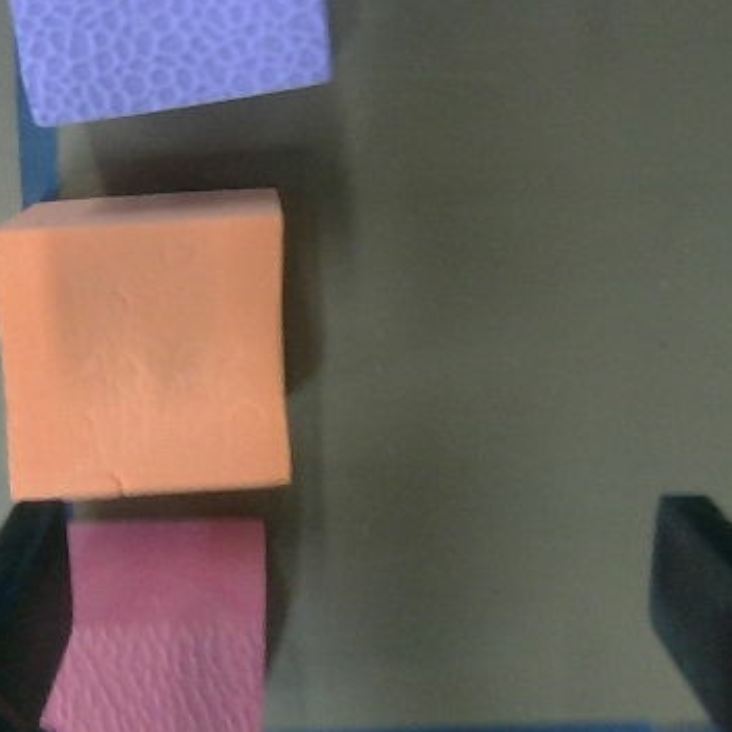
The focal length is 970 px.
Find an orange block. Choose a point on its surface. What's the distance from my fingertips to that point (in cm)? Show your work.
Where the fingertips would meet: at (359, 519), depth ≈ 15.9 cm
Orange block: at (136, 302), depth ≈ 20.4 cm
Forward = object depth - fingertip depth = 20.4 - 15.9 = 4.5 cm
Right of the fingertips ≈ -4.3 cm
Down from the fingertips ≈ -3.5 cm
Distance = √(forward² + right² + down²) = √(4.5² + (-4.3)² + (-3.5)²) = 7.1 cm
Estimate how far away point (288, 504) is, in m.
0.274
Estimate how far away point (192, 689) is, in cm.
22.3
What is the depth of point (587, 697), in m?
0.290
